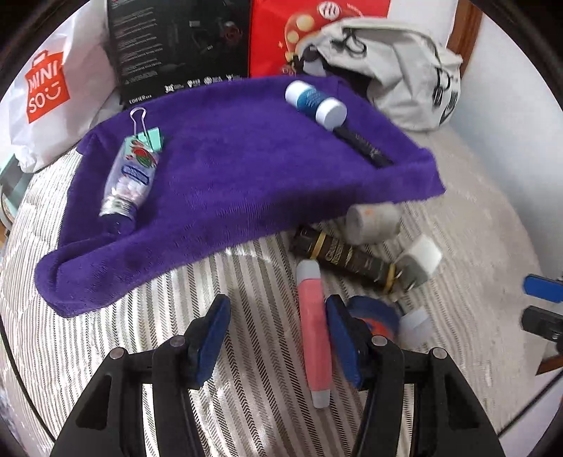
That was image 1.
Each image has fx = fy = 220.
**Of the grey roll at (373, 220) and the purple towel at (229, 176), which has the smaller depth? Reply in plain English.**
In the depth comparison of the grey roll at (373, 220) and the purple towel at (229, 176), the closer one is the grey roll.

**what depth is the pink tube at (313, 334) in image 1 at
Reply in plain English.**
The z-distance from the camera to the pink tube at (313, 334) in image 1 is 4.2 inches.

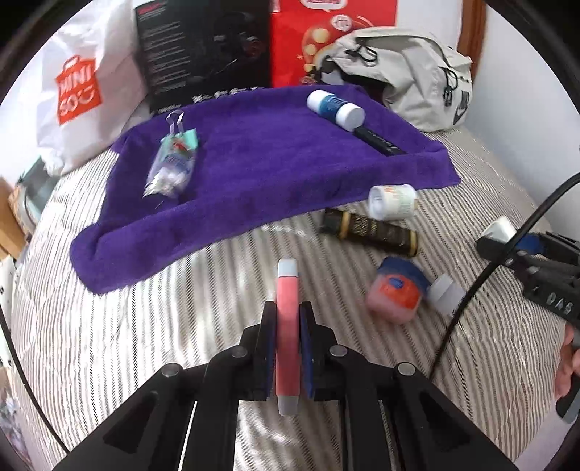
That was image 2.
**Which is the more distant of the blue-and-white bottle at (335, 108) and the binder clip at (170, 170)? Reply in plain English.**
Of the blue-and-white bottle at (335, 108) and the binder clip at (170, 170), the camera is farther from the blue-and-white bottle.

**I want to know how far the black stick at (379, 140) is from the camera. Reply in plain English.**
Relative to the camera, the black stick at (379, 140) sits at a depth of 8.5 inches.

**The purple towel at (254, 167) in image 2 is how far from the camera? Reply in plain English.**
Along the camera's viewing axis, the purple towel at (254, 167) in image 2 is 7.8 inches out.

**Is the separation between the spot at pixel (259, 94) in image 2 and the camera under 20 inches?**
yes

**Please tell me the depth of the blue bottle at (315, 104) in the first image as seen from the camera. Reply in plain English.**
The z-distance from the camera to the blue bottle at (315, 104) in the first image is 7.8 inches.

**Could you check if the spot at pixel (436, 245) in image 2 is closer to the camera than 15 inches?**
yes

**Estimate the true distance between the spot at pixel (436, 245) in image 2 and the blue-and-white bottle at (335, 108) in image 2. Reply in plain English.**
The 3D distance between the spot at pixel (436, 245) in image 2 and the blue-and-white bottle at (335, 108) in image 2 comes to 7.6 inches.

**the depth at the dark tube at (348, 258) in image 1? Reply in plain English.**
Relative to the camera, the dark tube at (348, 258) in image 1 sits at a depth of 5.3 inches.

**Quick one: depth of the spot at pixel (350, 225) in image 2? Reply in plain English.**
From where the picture was taken, the spot at pixel (350, 225) in image 2 is about 6.0 inches away.

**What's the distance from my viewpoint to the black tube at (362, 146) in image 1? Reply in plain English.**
The black tube at (362, 146) in image 1 sits 7.6 inches from the camera.

